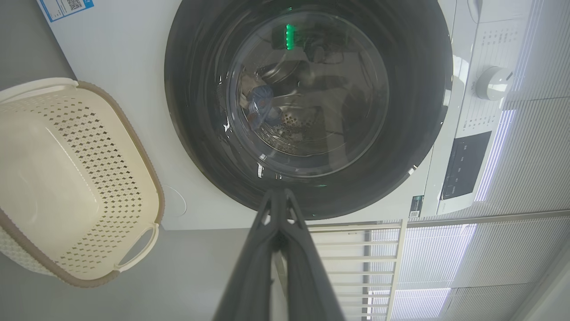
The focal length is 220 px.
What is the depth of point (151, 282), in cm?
55.4
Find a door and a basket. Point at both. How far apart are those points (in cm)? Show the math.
Door: at (200, 133), depth: about 39.8 cm
Basket: at (67, 178), depth: about 39.2 cm
Difference in the image plane: about 27.3 cm
Depth difference = 39.8 - 39.2 = 0.6 cm
Distance = sqrt(difference in the image plane^2 + depth difference^2) = sqrt(27.3^2 + 0.6^2) = 27.3 cm
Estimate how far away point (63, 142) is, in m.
0.384
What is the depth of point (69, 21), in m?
0.356
